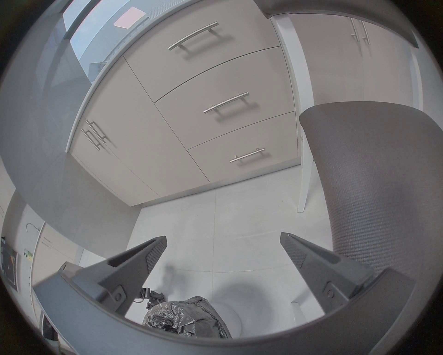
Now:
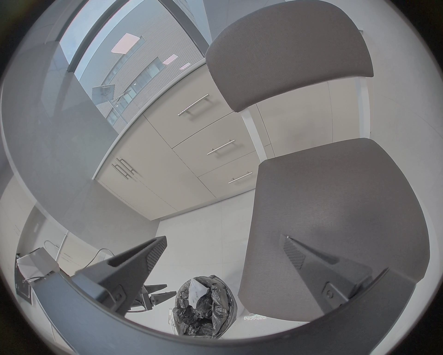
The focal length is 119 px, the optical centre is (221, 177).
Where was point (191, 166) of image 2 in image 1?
[179, 132]
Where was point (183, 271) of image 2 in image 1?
[161, 274]
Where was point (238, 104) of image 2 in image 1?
[275, 3]
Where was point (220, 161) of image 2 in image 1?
[221, 127]
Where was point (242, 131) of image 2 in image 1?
[259, 83]
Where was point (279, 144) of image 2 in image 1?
hidden
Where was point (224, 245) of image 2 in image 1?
[217, 247]
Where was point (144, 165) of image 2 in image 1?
[118, 130]
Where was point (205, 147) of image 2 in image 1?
[202, 102]
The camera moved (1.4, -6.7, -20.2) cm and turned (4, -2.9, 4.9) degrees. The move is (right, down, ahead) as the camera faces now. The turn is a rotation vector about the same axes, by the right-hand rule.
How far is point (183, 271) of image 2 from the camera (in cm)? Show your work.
Same point in image 1: (161, 274)
Lens distortion: too large to triangulate
Depth ≈ 65.9 cm
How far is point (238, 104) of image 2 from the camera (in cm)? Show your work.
Same point in image 1: (275, 3)
Lens distortion: too large to triangulate
Depth ≈ 26.0 cm
